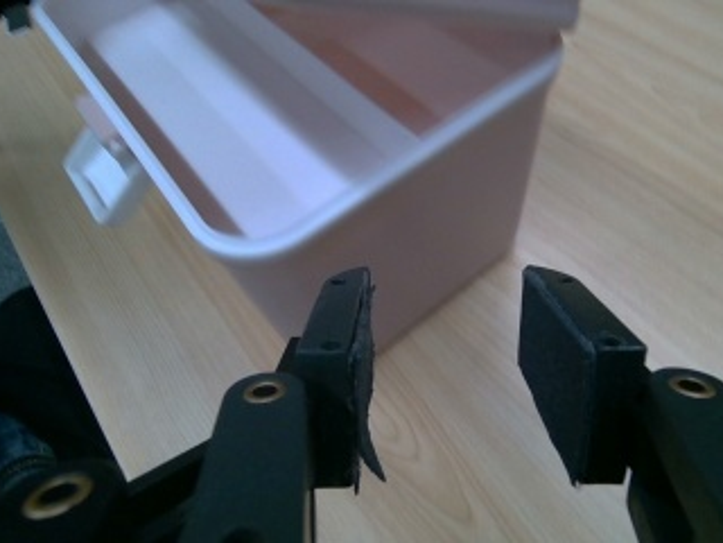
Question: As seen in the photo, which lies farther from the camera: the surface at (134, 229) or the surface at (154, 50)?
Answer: surface at (134, 229)

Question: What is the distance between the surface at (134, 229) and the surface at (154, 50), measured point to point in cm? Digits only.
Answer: 12.8

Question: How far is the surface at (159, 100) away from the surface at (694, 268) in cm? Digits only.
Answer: 29.5

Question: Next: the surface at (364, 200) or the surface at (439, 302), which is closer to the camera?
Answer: surface at (364, 200)

